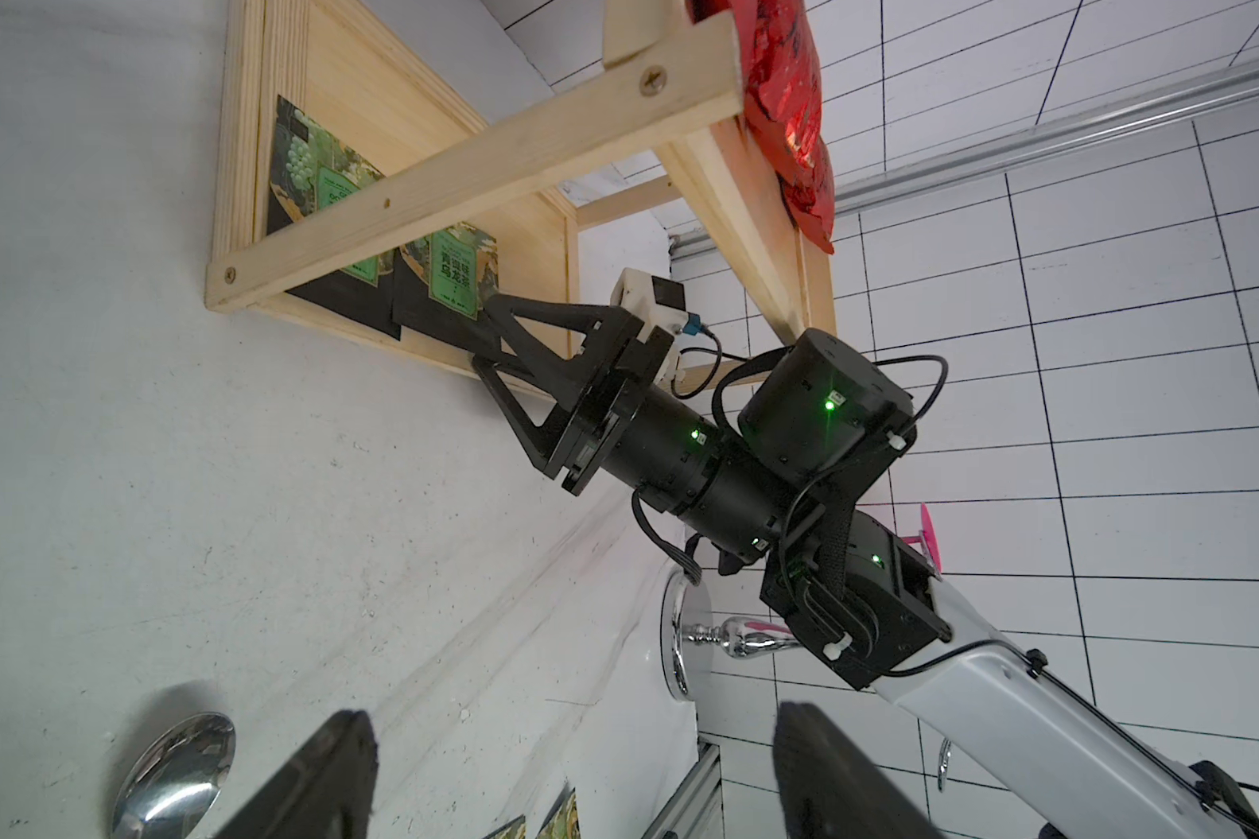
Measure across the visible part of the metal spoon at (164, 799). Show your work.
True size ≈ 3.2 cm
Opposite edges: (129, 773), (196, 823)
Size in the image = √((196 - 129)² + (823 - 773)²) = 84 px
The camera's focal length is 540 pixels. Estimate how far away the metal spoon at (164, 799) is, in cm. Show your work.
Depth = focal length × true size / size in the image = 540 × 3.2 / 84 = 20.6 cm
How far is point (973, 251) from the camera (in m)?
0.684
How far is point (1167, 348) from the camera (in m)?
0.578
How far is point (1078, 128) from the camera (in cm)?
62.9
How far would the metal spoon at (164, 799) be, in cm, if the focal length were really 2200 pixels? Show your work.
Depth = focal length × true size / size in the image = 2200 × 3.2 / 84 = 83.8 cm
